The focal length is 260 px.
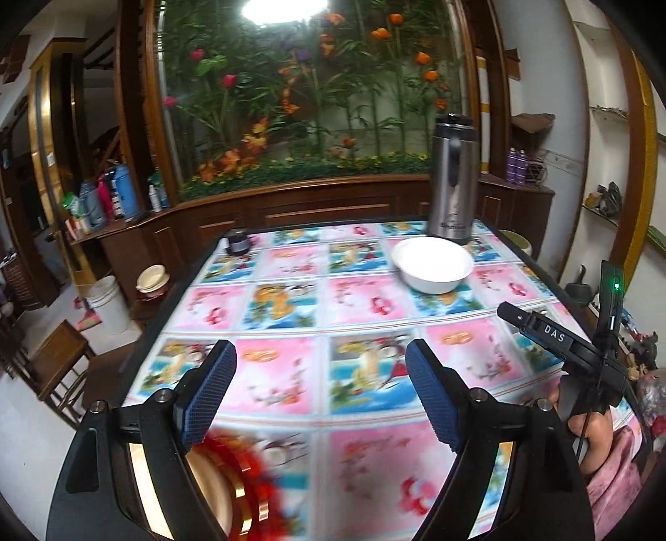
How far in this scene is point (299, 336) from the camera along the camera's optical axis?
1.233 feet

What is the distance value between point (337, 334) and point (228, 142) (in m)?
1.263

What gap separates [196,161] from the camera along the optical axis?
1264 millimetres

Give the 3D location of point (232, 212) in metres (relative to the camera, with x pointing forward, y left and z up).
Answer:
(1.344, 0.484, 0.338)

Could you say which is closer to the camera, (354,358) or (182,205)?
(354,358)

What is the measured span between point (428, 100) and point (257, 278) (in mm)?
1359

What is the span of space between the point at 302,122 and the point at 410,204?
73.5 cm

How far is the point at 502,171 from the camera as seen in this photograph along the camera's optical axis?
1.210m

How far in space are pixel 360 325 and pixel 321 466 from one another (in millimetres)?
220

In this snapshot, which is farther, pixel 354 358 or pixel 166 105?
pixel 166 105

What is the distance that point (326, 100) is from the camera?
3.649 feet

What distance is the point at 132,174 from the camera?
3.864 feet

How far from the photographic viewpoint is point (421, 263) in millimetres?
485

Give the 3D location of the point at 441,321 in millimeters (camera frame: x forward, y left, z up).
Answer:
(364, -188, -76)

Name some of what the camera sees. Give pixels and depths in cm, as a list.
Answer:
- white bowl (432, 265): 48.0 cm
- white bucket (109, 303): 137.5 cm
- steel thermos flask (452, 179): 45.3 cm
- table (291, 307): 43.5 cm

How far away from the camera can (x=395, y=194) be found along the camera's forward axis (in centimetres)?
130.3

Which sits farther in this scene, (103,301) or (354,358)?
(103,301)

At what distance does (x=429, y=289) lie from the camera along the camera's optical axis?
0.402 meters
